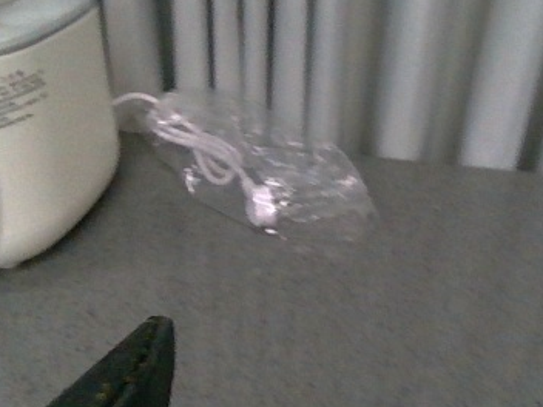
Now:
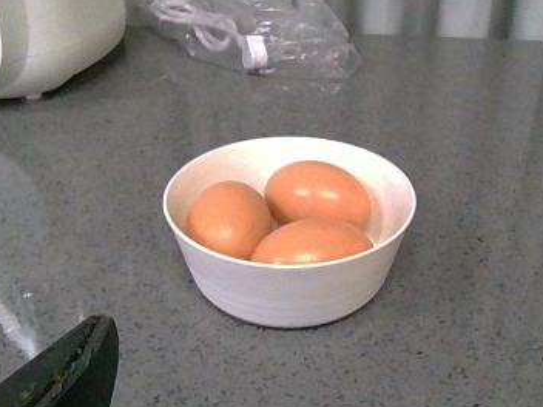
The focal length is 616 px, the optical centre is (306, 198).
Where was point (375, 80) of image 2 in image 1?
[393, 244]
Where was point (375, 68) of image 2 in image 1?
[393, 221]
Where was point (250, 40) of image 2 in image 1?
[256, 197]
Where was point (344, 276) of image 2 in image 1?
out of view
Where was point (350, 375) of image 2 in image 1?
out of view
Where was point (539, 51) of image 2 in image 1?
out of view
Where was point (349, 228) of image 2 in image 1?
out of view
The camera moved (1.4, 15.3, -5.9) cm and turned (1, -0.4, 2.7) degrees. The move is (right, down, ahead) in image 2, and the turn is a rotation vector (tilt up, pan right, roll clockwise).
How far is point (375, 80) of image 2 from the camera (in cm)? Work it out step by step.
Same point in image 1: (393, 244)
Lens distortion: small
Without the rotation = (393, 244) rotated by (-1, 0.4, -2.7) degrees = (400, 251)
Disparity in y = 251 − 80 = 171 px
Pixels from centre = 251 − 198 = 53 px
Depth = (focal length × move down − pixels from centre × move ahead) / disparity = (616 × 15.3 − 53 × (-5.9)) / 171 = (9424.8 − (-312.7)) / 171 = 9737.5 / 171 = 56.9 cm
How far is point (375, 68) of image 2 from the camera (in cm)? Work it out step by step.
Same point in image 1: (393, 221)
Lens distortion: small
Without the rotation = (393, 221) rotated by (-1, 0.4, -2.7) degrees = (399, 228)
Disparity in y = 228 − 68 = 160 px
Pixels from centre = 228 − 198 = 30 px
Depth = (focal length × move down − pixels from centre × move ahead) / disparity = (616 × 15.3 − 30 × (-5.9)) / 160 = (9424.8 − (-177)) / 160 = 9601.8 / 160 = 60.0 cm
